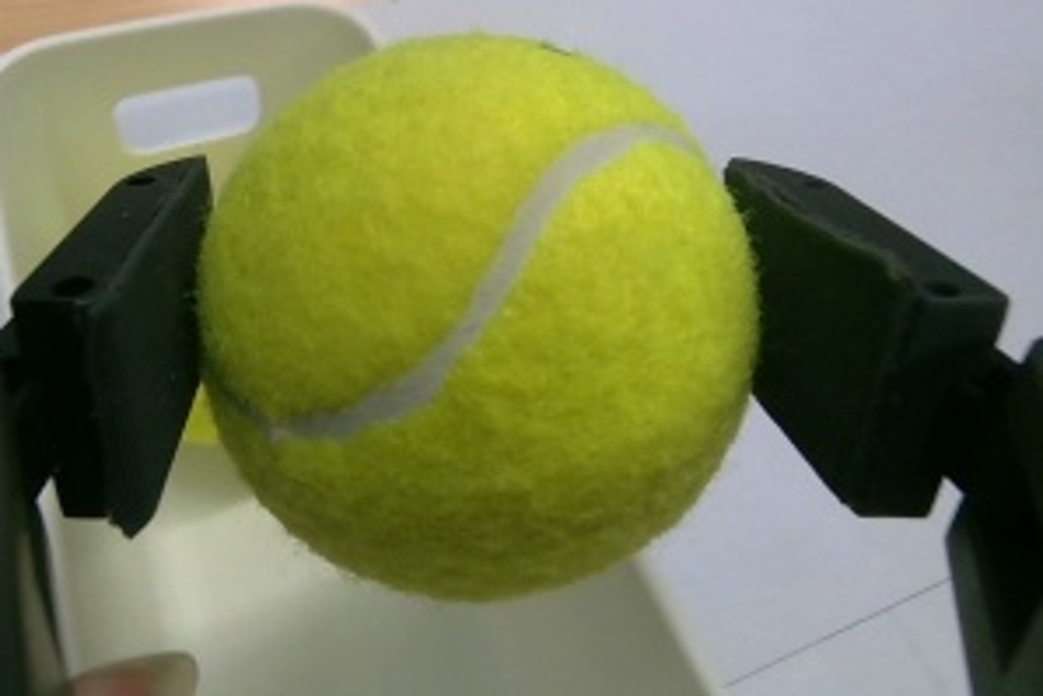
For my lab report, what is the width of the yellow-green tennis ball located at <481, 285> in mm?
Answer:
I'd say 66 millimetres.
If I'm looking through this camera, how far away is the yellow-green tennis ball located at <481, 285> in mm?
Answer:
The depth is 75 millimetres.
